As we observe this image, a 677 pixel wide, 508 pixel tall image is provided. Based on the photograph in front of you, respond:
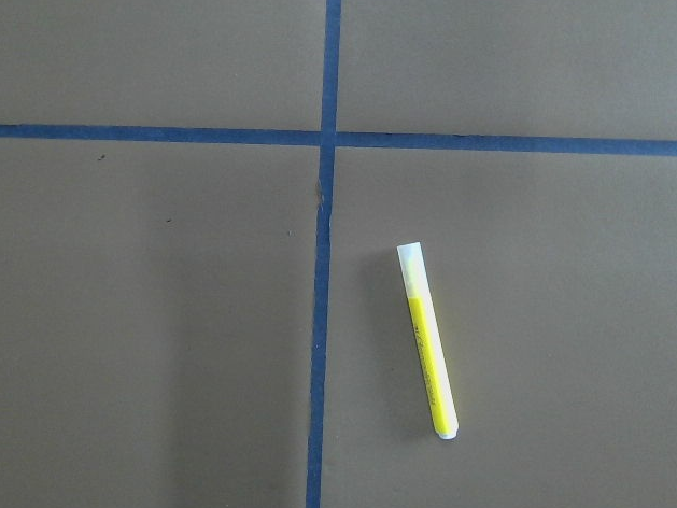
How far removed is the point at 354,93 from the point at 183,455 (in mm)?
282

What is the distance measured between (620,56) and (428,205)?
15.9cm

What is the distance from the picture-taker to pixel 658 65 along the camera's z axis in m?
0.327

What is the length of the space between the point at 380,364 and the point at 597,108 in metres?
0.226

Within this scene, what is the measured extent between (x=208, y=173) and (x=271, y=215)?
0.053 metres

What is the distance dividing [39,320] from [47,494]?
0.128 metres

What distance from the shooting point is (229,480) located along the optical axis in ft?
1.160

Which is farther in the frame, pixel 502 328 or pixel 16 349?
pixel 16 349

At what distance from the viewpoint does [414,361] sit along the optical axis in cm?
34.3

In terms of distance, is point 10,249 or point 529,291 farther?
point 10,249

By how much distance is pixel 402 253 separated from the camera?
0.337m

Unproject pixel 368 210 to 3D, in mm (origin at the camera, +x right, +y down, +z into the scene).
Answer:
(21, -30, 342)

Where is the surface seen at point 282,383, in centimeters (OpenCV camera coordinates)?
(-3.9, 9.1, 34.9)

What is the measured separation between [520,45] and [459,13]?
4.6 cm

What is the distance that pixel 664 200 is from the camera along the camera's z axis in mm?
329

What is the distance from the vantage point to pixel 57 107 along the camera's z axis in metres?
0.353

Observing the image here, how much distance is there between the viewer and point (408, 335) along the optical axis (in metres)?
0.343

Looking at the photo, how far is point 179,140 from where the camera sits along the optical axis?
1.144ft

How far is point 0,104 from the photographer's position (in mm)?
356

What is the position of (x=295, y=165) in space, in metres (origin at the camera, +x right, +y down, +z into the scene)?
(-0.030, -0.061, 0.344)
